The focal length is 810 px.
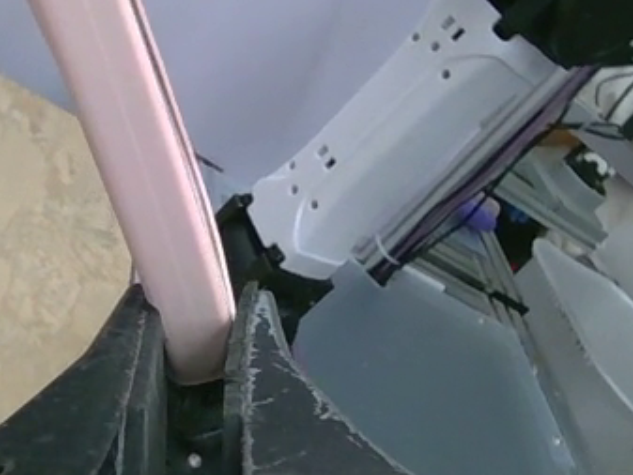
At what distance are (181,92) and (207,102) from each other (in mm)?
29

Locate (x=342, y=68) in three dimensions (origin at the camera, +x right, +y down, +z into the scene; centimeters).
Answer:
(2.4, -16.8, 79.5)

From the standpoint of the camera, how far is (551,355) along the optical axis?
3.632 ft

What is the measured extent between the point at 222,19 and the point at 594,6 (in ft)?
1.379

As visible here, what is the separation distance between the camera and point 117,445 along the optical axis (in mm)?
80

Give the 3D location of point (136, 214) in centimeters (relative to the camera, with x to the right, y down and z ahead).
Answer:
(-2.6, -0.3, 11.4)

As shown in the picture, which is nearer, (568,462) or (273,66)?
(273,66)

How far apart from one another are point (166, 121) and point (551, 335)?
1.110 meters

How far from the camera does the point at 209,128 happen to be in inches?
32.48

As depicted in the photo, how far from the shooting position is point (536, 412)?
957 millimetres

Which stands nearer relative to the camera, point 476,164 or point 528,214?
point 476,164

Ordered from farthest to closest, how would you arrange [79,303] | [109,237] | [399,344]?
[399,344] → [109,237] → [79,303]

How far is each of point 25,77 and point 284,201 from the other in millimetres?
378

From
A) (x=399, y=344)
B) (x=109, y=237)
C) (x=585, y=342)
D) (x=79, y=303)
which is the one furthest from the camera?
(x=585, y=342)

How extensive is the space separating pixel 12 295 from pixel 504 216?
3.330 ft

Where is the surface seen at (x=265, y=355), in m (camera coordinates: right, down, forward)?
(-0.007, 0.016, 0.110)

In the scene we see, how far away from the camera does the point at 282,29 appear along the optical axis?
762 millimetres

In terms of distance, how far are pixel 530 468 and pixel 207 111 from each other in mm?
486

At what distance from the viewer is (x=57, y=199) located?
649 mm

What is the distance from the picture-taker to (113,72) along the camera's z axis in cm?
10.2

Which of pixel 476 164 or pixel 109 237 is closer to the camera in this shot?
pixel 109 237

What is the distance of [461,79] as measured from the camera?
447 millimetres

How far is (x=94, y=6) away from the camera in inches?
3.81
